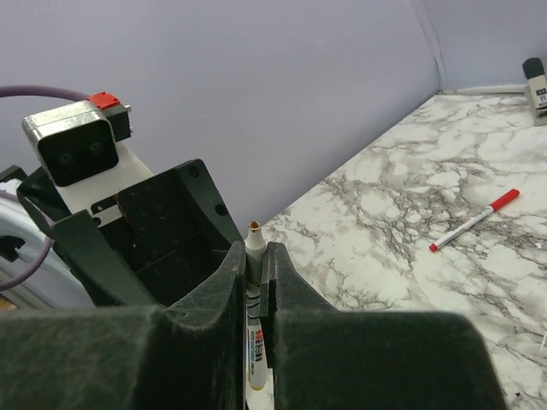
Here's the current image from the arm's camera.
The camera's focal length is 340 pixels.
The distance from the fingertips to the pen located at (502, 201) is 17.4 inches.
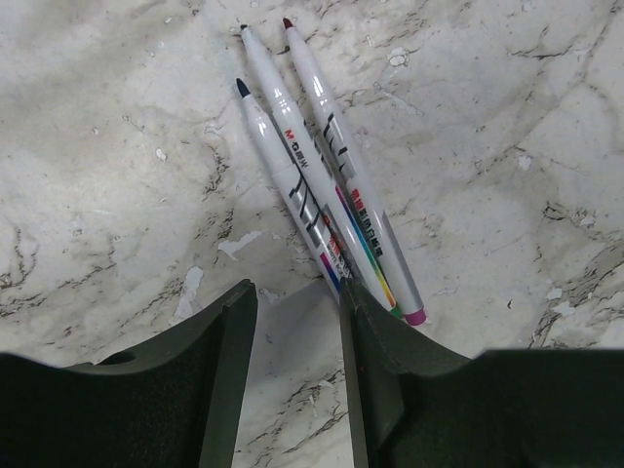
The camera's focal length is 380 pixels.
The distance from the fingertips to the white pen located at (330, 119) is 2.6 inches.
